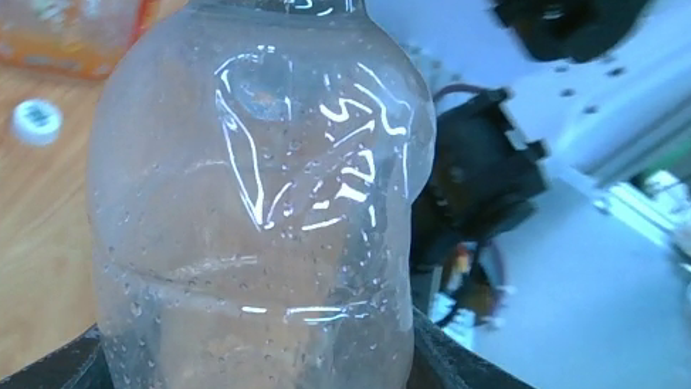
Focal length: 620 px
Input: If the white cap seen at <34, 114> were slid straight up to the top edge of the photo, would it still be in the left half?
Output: yes
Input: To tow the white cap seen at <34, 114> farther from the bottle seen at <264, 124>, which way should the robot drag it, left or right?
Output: left
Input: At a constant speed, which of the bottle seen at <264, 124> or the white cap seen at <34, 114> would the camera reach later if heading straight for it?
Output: the white cap
